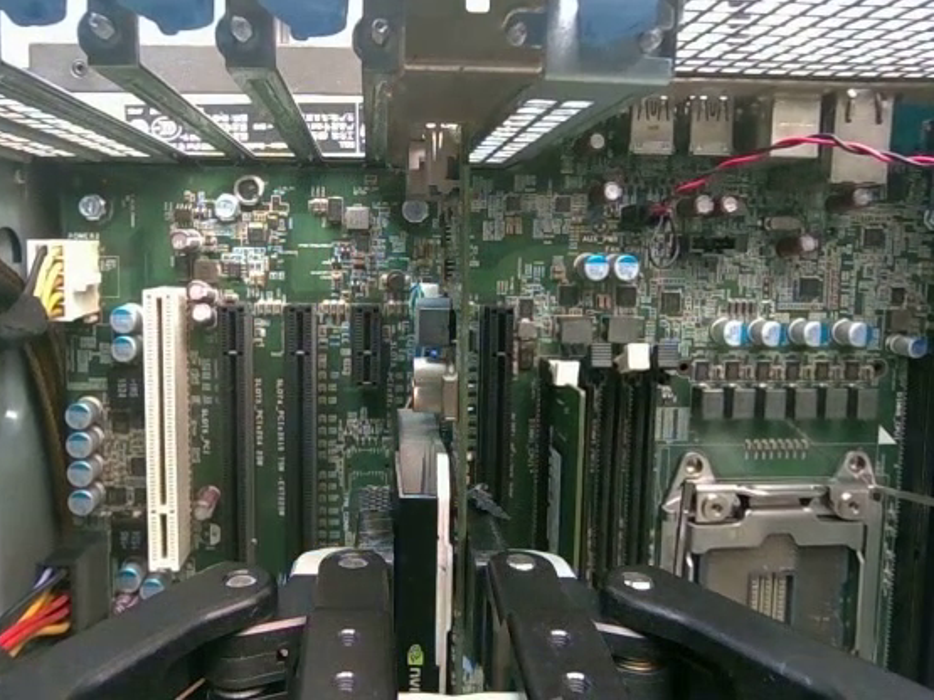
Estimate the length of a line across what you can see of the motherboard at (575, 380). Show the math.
Actual size ≈ 27.3 cm
Opposite edges: (70, 347), (904, 402)
Size in pixels = √((904 − 70)² + (402 − 347)²) = 836 px
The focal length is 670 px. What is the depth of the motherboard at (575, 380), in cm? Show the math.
Distance from the camera = focal length × actual size / size in pixels = 670 × 27.3 / 836 = 21.9 cm
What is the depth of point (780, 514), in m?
0.216
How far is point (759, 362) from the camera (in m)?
0.215
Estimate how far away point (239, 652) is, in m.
0.092
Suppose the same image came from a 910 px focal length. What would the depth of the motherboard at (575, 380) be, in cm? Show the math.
Distance from the camera = focal length × actual size / size in pixels = 910 × 27.3 / 836 = 29.7 cm
